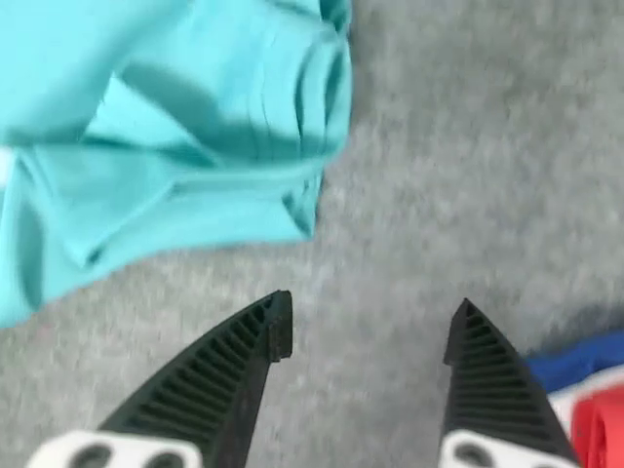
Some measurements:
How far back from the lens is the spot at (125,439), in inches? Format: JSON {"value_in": 2.9}
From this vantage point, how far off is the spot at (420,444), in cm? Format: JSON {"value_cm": 24.3}
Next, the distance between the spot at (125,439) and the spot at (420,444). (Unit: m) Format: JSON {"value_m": 0.207}
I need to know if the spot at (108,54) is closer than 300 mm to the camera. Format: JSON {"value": true}
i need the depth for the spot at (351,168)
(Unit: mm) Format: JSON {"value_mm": 195}
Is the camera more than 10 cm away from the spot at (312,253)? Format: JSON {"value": true}
